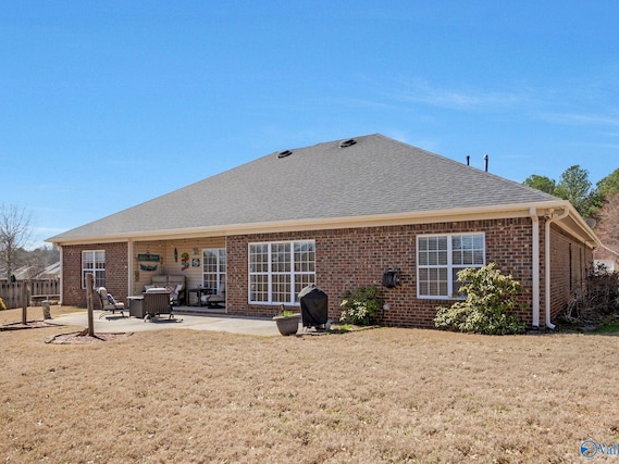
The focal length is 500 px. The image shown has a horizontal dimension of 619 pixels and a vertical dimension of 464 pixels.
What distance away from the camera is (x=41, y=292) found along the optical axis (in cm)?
2366

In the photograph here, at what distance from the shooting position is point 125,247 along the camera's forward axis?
19.2 meters

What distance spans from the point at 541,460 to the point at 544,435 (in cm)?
54

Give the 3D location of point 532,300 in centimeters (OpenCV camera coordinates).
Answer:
(494, 152, 1120)

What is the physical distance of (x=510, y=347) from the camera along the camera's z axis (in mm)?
9298

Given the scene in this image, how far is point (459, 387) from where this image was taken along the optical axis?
6586 mm

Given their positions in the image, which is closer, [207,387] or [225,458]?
[225,458]

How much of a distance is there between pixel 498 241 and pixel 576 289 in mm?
5712

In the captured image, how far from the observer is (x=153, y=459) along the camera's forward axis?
4915mm

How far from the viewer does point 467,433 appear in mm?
5077

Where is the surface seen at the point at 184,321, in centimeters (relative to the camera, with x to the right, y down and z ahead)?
(-375, 267, 1489)

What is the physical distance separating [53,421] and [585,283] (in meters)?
19.1

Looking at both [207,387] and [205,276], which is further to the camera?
[205,276]

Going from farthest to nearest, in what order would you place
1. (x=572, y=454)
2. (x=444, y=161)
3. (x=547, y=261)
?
(x=444, y=161) > (x=547, y=261) > (x=572, y=454)

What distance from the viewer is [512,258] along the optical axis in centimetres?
1135

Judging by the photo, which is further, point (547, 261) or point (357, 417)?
point (547, 261)

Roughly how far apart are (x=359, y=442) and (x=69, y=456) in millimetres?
2985

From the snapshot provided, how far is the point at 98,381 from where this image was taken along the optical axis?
24.4ft

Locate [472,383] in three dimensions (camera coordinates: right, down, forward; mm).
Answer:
(2193, 2034, 6779)

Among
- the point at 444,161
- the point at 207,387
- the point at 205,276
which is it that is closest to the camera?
the point at 207,387

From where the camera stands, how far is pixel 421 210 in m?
12.1

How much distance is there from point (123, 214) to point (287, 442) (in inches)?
717

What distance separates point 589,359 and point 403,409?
4.14 m
